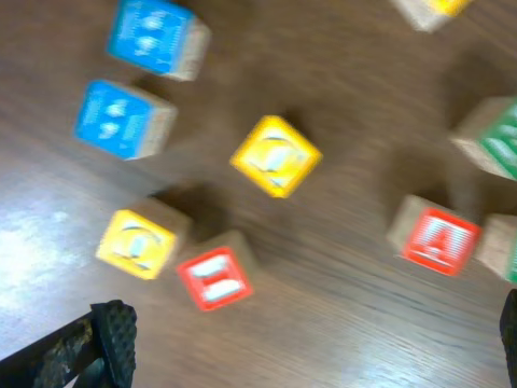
Query: If we only count the gripper's forward direction, how far is the blue-edged cube near (126, 119) from the fingertips?
Options: 0.097 metres | 0.047 metres | 0.023 metres
Result: 0.097 metres
Query: If we only count the gripper's forward direction, how far is the block near (277, 156) from the fingertips?
Options: 0.092 metres | 0.054 metres | 0.157 metres | 0.268 metres
Result: 0.092 metres
Query: How far sideways must you move the gripper to be aligned with the block near (277, 156)? Answer in m.
Result: left 0.014 metres
Query: Determine whether the blue-edged cube near (126, 119) is positioned to the right of the gripper in the frame.
Options: Yes | No
Result: No
Query: Is the blue-edged cube near (126, 119) higher or lower than the gripper's aim point in the wrist camera, and by what distance?
Options: down 0.031 metres | up 0.031 metres
Result: up 0.031 metres
Query: Figure out if the end effector must move up or down in its own image frame to point at the block near (277, 156).
Options: up | down
Result: up
